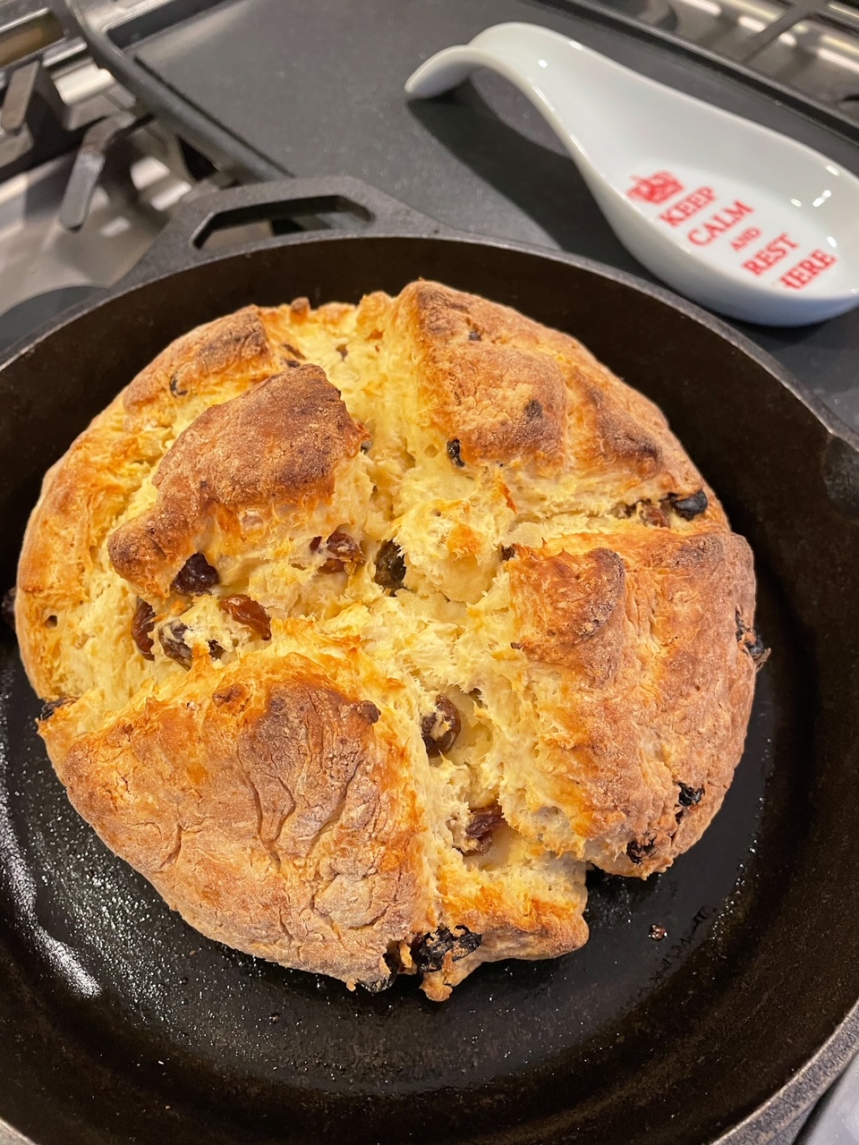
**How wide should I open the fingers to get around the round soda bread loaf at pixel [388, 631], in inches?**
7.9 inches

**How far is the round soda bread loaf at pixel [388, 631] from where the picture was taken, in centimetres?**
29.6 centimetres

